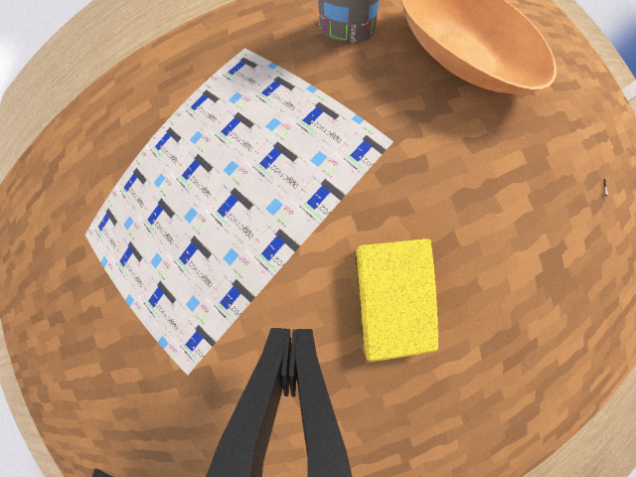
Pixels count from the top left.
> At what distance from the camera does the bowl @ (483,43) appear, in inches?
9.4 in
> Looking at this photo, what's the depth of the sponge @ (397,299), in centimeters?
18.9 cm
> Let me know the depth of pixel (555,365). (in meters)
0.193 m
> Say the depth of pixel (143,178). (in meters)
0.241 m
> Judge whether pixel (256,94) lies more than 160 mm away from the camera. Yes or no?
yes
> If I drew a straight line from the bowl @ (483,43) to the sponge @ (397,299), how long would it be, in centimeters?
34.5 cm
